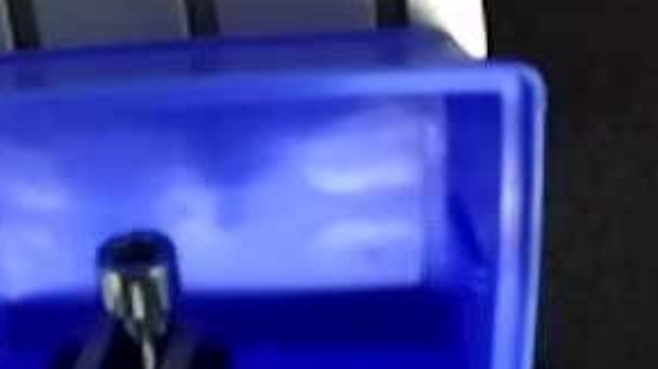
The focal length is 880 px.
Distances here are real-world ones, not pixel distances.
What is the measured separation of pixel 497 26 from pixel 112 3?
0.972 metres

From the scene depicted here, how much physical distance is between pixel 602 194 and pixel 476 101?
1.091m

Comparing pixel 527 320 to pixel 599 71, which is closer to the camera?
pixel 527 320

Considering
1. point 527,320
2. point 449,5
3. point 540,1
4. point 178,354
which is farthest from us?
point 540,1

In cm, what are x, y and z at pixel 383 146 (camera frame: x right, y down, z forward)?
(1.5, -1.0, 24.1)

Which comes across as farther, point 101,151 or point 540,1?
point 540,1

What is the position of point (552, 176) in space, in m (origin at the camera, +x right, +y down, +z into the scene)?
(0.315, -0.014, 1.212)

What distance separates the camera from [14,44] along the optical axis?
0.234m

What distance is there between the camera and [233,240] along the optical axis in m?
0.248

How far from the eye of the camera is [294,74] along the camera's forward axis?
16.8 centimetres

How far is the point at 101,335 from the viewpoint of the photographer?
0.506 feet

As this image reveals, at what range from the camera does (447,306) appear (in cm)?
24.7

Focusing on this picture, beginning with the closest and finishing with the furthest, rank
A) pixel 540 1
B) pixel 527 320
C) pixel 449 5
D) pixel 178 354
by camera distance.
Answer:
pixel 178 354 → pixel 527 320 → pixel 449 5 → pixel 540 1

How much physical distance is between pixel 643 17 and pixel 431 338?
1.025 m

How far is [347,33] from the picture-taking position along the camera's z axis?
0.226 metres

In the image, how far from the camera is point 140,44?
22.9 centimetres

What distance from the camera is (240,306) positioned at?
9.97 inches

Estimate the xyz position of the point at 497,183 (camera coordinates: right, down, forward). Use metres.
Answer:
(0.035, 0.000, 0.178)

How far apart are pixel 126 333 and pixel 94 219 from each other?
3.64 inches

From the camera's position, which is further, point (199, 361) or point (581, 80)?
point (581, 80)

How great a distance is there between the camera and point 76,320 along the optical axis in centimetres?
25.3

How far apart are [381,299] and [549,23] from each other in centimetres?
97.3

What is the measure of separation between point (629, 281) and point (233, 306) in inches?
44.25
